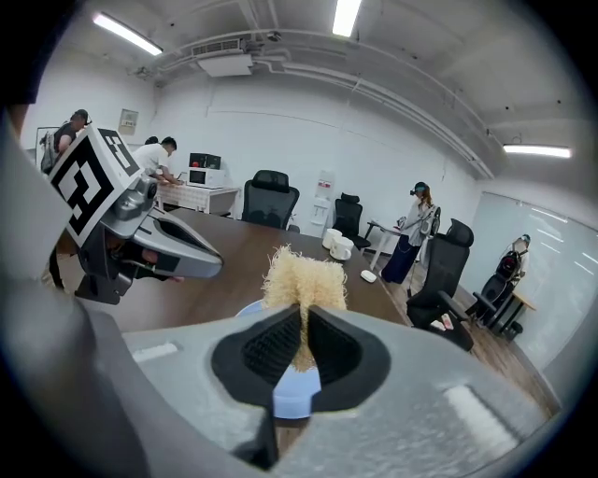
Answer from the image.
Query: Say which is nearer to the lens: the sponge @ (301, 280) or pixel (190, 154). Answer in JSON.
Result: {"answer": "sponge @ (301, 280)"}
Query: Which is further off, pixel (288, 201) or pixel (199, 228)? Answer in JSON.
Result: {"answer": "pixel (288, 201)"}
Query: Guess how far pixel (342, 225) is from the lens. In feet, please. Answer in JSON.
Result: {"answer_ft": 8.0}
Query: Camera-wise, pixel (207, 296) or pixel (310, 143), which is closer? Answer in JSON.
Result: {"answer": "pixel (207, 296)"}
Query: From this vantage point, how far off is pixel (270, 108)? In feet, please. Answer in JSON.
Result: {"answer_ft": 7.2}
